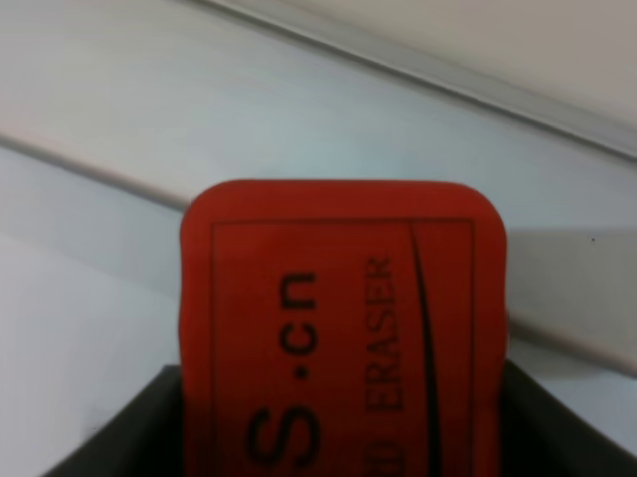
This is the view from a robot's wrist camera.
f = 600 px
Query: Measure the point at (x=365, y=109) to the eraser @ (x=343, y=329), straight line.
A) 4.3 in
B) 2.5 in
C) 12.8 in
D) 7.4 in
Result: B
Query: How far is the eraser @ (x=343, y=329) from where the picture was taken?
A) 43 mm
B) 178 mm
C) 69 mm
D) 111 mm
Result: D
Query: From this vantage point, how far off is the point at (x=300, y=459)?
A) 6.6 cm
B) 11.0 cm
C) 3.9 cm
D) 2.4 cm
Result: B
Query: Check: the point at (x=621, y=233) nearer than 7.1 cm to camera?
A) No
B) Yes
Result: A
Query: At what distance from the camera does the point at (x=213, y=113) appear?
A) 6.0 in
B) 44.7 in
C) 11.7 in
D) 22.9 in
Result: A
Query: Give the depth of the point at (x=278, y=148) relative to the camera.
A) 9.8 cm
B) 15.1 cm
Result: B
